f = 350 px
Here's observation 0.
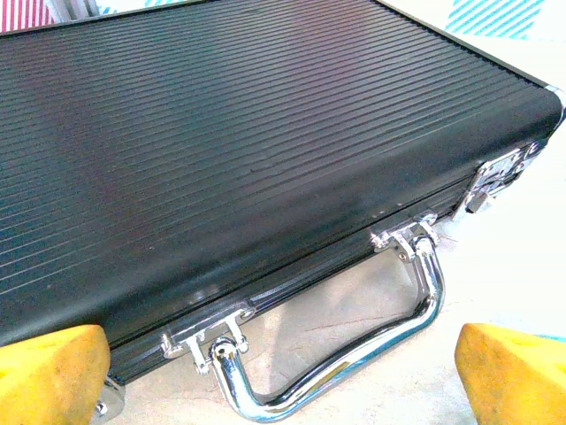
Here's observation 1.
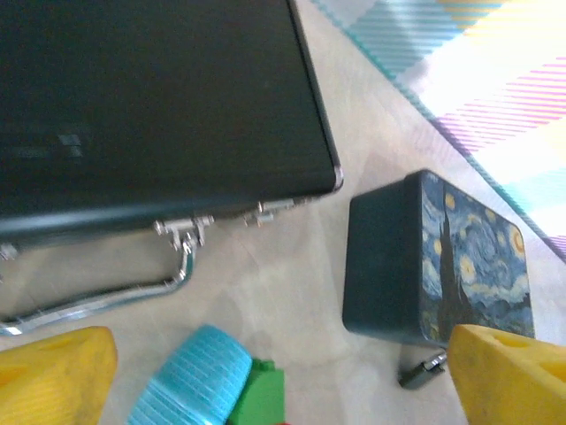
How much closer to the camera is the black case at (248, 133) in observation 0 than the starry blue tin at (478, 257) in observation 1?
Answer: 141 mm.
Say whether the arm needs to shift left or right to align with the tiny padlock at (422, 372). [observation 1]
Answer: Right.
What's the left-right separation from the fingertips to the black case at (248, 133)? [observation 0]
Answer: 13 mm left.
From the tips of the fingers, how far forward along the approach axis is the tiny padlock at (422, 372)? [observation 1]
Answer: About 131 mm.
